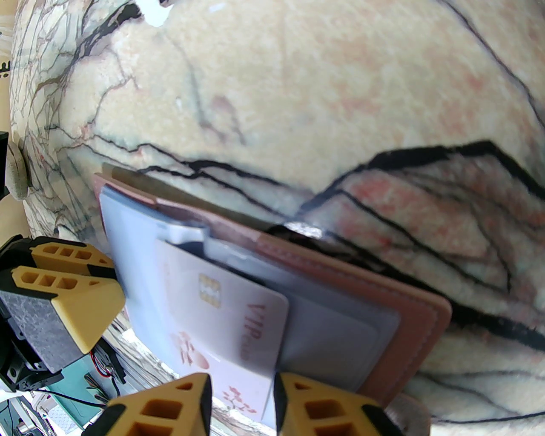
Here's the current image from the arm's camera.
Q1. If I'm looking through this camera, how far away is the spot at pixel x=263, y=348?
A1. Around 0.088 m

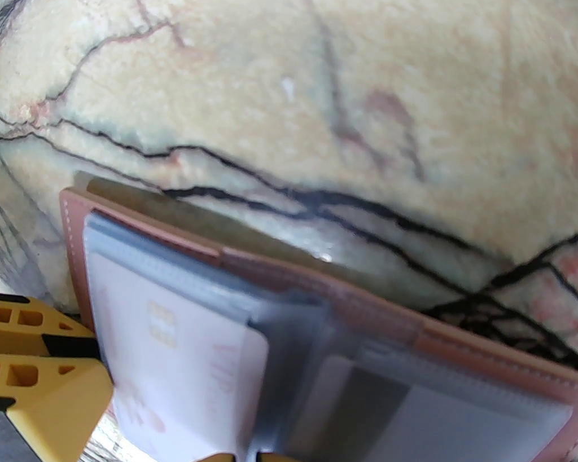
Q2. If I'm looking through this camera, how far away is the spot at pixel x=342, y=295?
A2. Around 0.071 m

